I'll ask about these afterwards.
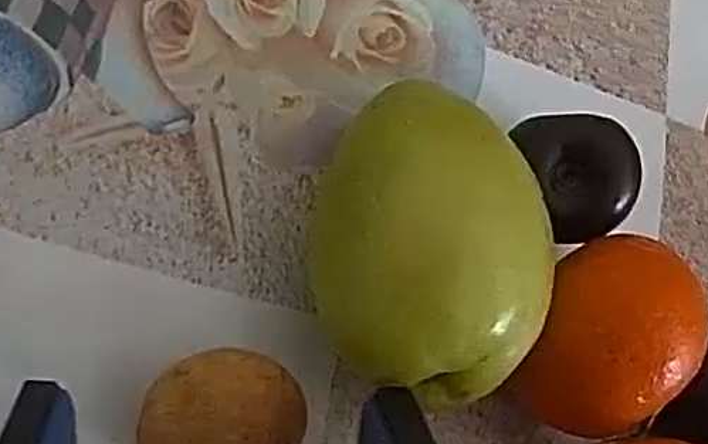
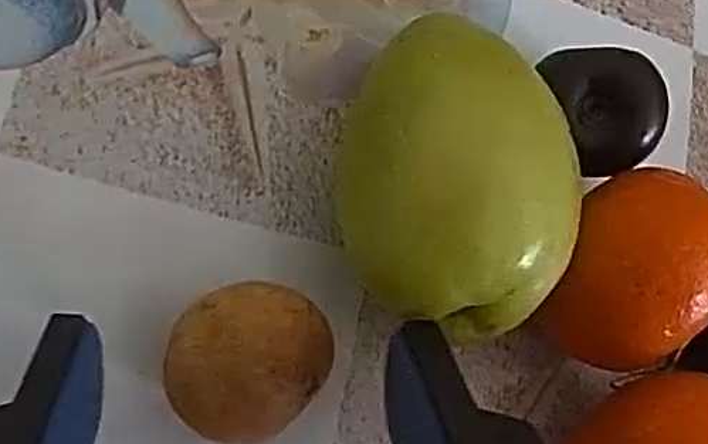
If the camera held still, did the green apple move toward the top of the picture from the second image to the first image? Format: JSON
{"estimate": "no"}
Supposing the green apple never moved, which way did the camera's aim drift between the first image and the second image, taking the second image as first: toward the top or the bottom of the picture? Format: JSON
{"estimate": "the top"}
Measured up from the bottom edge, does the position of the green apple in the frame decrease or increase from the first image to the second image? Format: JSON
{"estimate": "increase"}
